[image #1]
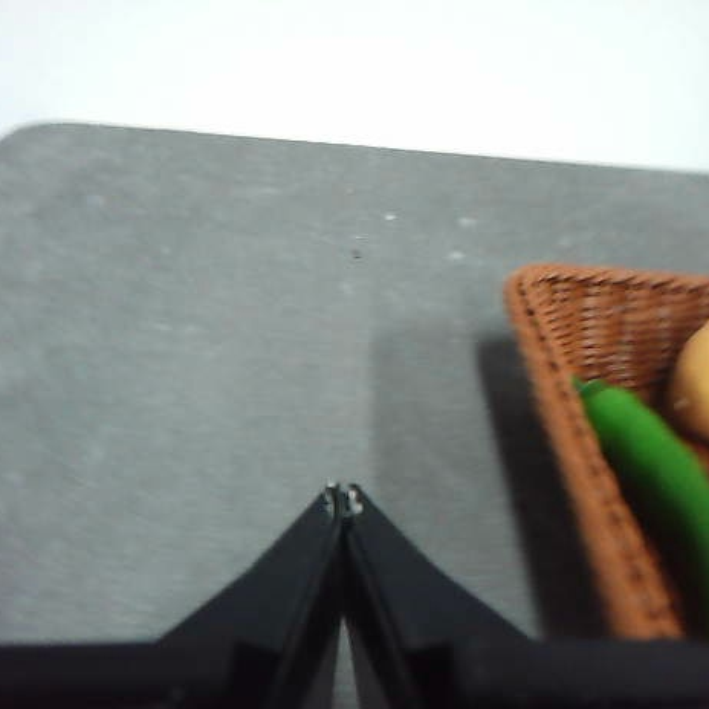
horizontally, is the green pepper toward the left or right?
right

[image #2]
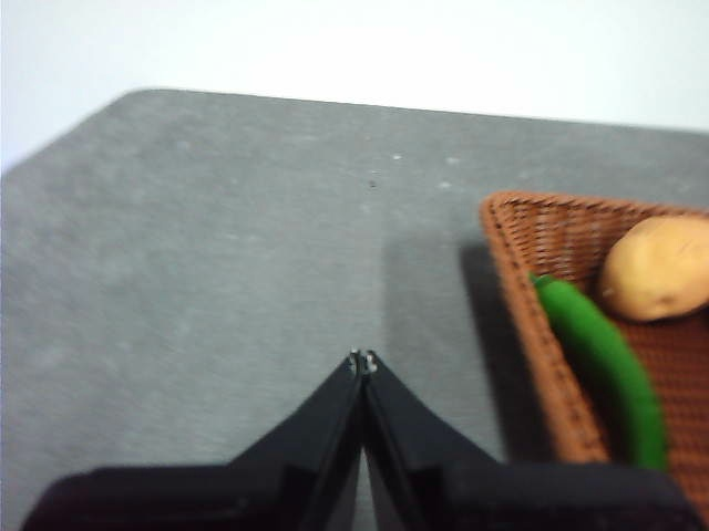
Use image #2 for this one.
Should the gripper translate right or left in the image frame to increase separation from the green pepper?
left

